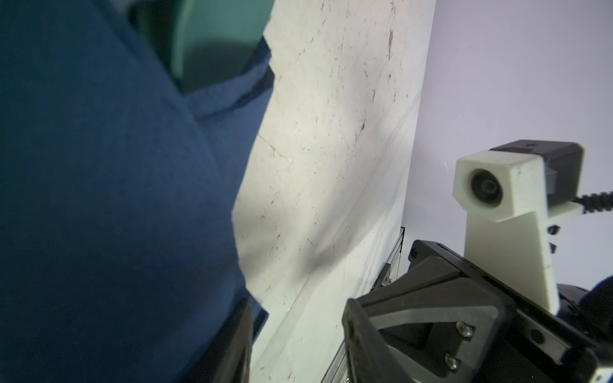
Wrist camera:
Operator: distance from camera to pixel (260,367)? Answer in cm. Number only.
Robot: 12.2
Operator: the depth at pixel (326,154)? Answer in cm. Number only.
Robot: 14.7
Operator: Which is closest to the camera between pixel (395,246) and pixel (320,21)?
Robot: pixel (320,21)
